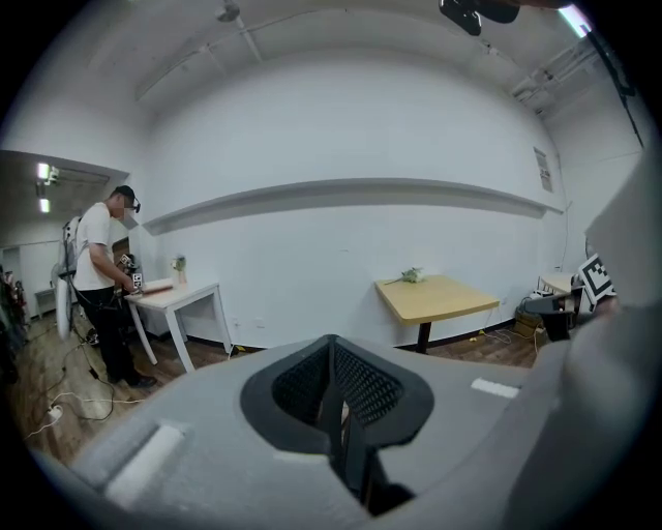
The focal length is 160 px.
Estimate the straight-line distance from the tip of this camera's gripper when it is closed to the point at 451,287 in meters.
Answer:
1.132

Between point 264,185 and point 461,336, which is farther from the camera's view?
point 461,336

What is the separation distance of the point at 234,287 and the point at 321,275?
84.0cm

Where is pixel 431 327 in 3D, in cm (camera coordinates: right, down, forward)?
(93.9, 61.5, 125.4)

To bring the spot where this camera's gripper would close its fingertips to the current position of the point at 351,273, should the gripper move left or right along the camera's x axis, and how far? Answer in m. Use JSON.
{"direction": "right", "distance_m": 0.149}

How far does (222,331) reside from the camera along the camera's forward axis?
1.334 metres

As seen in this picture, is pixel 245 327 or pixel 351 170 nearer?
pixel 351 170

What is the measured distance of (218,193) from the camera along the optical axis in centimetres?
106.1

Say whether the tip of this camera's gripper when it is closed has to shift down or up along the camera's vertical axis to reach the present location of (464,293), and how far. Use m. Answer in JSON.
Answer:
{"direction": "down", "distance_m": 0.137}

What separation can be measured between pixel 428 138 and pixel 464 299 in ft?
3.982

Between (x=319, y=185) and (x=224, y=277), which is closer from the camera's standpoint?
(x=319, y=185)

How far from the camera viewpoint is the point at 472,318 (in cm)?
122.2

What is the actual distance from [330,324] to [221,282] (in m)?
1.107

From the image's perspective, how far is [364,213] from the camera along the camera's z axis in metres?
1.175

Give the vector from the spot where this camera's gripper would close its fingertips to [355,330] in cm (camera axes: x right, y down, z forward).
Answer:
(20.1, 55.2, 119.1)

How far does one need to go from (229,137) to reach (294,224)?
3.280 feet

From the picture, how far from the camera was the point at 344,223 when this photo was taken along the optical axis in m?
1.192

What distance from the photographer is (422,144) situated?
93.6 cm

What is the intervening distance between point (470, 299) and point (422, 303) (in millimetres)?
291

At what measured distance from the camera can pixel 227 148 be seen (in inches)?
39.54

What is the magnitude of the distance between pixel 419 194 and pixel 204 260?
207.2cm

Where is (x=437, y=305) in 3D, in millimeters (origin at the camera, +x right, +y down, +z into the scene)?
(533, 222, 688)

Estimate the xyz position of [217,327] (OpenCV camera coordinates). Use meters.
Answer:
(-1.206, 0.695, 1.369)

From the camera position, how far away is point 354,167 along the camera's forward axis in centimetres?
99.2

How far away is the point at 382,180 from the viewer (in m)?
1.039
